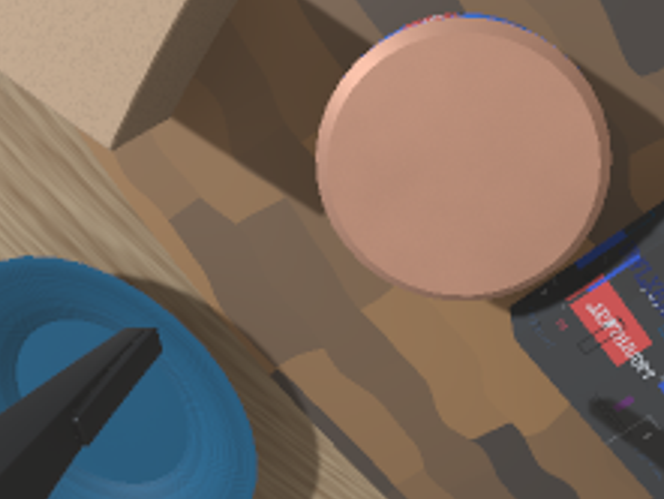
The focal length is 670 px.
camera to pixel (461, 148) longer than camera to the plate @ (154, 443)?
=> No.
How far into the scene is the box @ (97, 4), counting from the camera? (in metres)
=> Maybe 0.169 metres.
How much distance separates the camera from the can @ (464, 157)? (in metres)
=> 0.180 metres.
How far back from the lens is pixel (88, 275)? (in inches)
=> Its depth is about 9.3 inches.
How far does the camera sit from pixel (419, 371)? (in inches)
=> It's roughly 9.8 inches from the lens.
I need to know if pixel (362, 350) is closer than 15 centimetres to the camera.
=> No.
